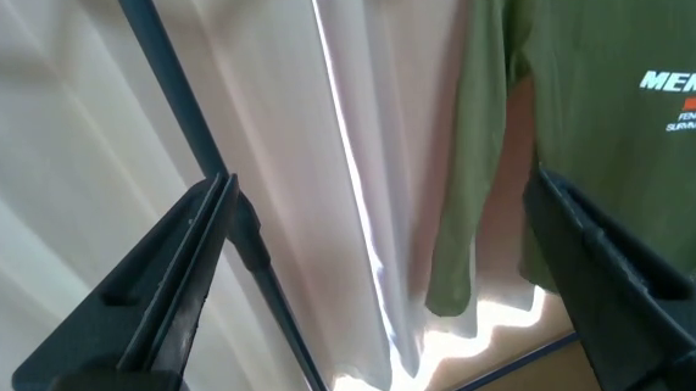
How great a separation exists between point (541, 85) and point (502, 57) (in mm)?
49

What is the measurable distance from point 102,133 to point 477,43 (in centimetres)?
40.6

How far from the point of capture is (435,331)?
1028mm

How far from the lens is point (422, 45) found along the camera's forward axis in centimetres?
48.3

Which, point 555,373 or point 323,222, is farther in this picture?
point 555,373

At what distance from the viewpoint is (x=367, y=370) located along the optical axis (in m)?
0.925

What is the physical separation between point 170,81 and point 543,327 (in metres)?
1.090

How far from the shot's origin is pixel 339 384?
98.8cm

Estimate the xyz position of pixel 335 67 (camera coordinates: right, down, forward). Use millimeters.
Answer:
(-13, -139, 432)

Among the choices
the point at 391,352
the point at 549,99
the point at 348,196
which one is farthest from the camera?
the point at 391,352

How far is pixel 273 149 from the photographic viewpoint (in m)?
0.511

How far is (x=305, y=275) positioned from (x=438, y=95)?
1.236 feet

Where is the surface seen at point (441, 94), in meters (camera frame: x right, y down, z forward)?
(0.122, -0.132, 0.518)

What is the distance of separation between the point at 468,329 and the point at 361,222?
594 mm

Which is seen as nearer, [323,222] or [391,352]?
[323,222]

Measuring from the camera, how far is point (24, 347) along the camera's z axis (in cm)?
54.5

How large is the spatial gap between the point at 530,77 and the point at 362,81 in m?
0.176

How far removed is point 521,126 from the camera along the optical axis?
18.56 inches

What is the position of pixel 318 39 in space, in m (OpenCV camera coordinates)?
(-0.030, -0.160, 0.408)

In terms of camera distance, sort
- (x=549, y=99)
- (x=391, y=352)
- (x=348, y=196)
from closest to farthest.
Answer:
1. (x=549, y=99)
2. (x=348, y=196)
3. (x=391, y=352)

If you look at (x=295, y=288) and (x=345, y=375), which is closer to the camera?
(x=295, y=288)

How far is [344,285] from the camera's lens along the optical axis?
702mm

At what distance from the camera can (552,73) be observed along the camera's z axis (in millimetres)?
392
